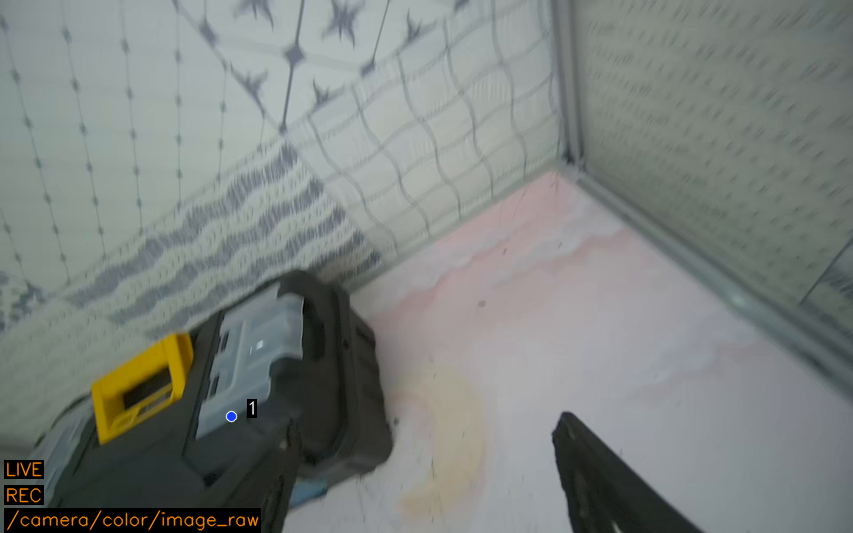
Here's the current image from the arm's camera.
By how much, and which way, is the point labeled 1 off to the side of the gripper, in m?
left 0.168 meters
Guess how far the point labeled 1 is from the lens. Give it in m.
~0.261 meters
